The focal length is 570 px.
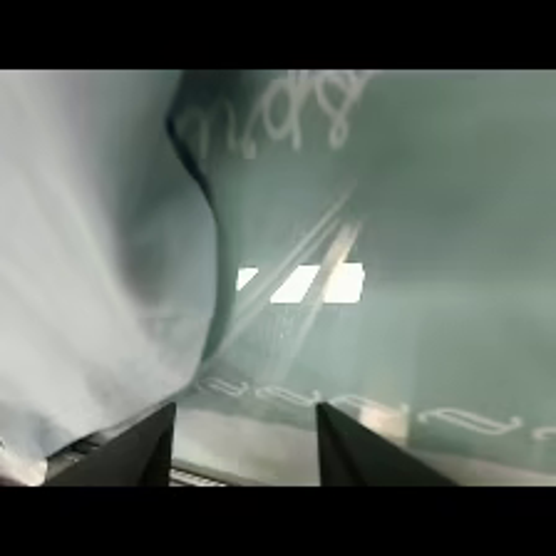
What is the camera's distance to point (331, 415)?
0.181m

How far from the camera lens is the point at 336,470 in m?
0.171

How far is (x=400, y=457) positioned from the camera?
0.485ft

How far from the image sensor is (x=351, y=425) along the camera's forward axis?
172 millimetres

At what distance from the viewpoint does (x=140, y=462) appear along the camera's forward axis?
5.77 inches

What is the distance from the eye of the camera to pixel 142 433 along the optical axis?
0.164 metres
